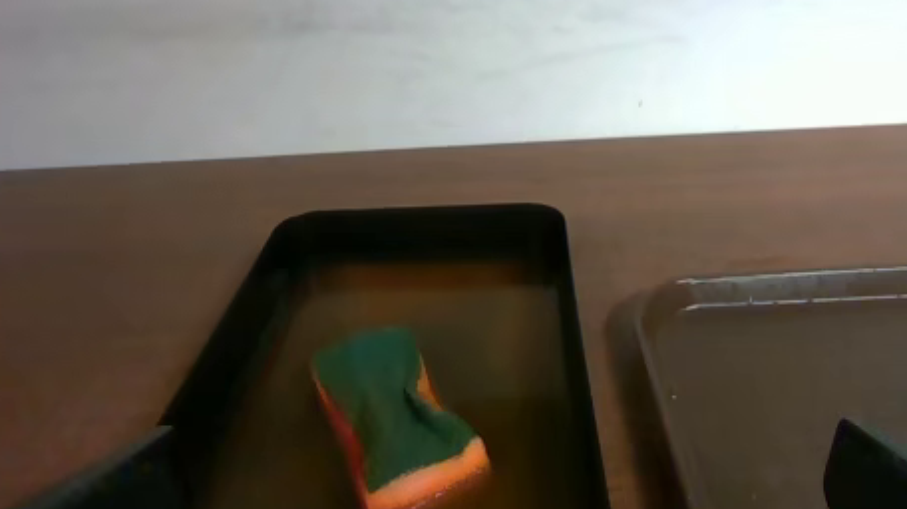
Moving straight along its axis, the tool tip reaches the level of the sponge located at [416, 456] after 129 mm.
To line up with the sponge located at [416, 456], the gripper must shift left.
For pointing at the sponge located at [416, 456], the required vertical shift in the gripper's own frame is down.
